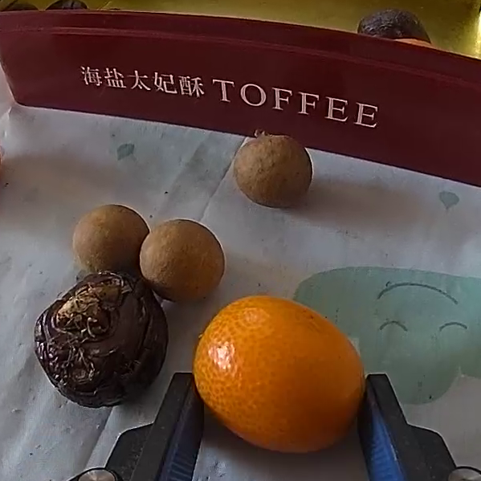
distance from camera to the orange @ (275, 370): 4.0 inches
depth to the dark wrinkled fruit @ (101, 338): 4.6 inches
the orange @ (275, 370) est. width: 1.5 inches
